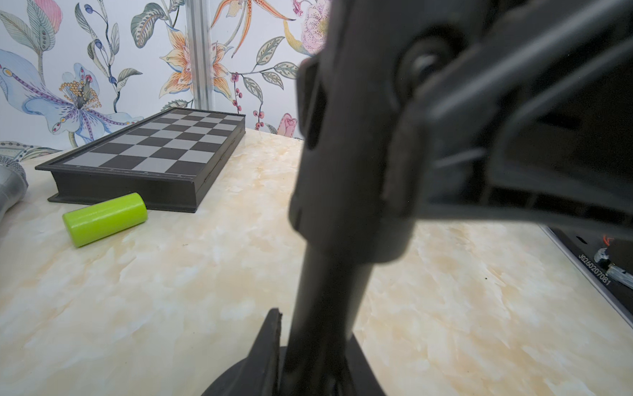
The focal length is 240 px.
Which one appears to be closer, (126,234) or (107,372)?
(107,372)

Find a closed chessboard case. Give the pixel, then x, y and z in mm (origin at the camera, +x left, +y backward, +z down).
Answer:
[160, 151], at (206, -306, -57)

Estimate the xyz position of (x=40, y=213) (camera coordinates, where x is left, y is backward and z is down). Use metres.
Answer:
(0.284, -0.235, 0.015)

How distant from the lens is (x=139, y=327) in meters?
0.16

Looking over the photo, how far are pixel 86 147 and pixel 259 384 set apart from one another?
37.1cm

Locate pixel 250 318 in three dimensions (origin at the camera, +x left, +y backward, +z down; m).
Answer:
(0.050, -0.180, 0.083)

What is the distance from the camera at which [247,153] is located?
0.44m

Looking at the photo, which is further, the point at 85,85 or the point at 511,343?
the point at 85,85

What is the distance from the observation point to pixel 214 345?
16.0cm

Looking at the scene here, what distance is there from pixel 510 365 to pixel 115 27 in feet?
2.28

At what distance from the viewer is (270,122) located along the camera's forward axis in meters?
0.64

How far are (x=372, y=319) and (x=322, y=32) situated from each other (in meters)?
0.55

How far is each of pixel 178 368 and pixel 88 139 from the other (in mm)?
480

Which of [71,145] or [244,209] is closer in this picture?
[244,209]

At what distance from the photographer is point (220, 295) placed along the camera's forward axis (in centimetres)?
19.1

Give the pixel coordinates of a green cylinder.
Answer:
(105, 218)

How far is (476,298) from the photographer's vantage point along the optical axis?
22.8cm

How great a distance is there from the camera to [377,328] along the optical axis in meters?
0.19

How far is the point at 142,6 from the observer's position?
455 millimetres

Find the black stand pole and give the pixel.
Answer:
(323, 304)
